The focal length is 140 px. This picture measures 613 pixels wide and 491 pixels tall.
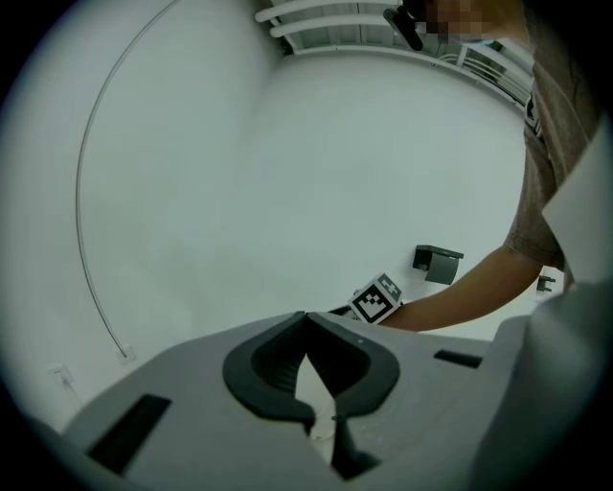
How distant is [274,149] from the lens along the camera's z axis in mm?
737

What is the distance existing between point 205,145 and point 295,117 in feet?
1.785

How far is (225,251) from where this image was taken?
0.795 meters

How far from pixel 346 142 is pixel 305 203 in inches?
15.54

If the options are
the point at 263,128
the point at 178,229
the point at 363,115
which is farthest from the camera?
the point at 263,128

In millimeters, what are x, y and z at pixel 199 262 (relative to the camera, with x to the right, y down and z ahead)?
(-580, 98, 679)

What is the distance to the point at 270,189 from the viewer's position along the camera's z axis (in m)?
0.734

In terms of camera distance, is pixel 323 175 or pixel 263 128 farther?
pixel 263 128

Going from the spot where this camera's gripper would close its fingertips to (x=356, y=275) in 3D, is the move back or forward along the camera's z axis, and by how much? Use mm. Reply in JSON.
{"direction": "forward", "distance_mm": 513}

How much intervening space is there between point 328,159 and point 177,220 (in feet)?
2.553

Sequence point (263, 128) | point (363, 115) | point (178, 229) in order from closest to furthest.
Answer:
point (178, 229) < point (363, 115) < point (263, 128)

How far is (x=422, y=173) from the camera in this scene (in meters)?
0.550

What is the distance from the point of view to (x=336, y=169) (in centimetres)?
65.4

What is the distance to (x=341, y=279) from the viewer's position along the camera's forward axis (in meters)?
0.639

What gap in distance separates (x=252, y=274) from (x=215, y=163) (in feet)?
2.150

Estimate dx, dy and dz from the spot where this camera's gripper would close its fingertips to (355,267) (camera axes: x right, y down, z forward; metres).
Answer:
(0.213, 0.049, 0.515)

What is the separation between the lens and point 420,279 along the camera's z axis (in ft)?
1.802

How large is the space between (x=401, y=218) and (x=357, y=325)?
25.86 inches

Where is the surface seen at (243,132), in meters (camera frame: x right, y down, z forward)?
(-0.422, -0.752, 0.787)

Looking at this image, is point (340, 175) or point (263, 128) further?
point (263, 128)

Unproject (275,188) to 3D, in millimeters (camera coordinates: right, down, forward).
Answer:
(-165, -296, 728)

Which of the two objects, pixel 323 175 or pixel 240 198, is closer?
pixel 323 175

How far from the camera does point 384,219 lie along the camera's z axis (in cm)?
59.9

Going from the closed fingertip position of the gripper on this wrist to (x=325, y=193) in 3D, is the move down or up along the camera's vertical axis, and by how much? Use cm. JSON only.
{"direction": "up", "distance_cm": 29.8}

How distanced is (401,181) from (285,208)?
57.9 centimetres

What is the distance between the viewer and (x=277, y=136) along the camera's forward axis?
2.416 ft

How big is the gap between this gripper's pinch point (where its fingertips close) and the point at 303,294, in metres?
0.601
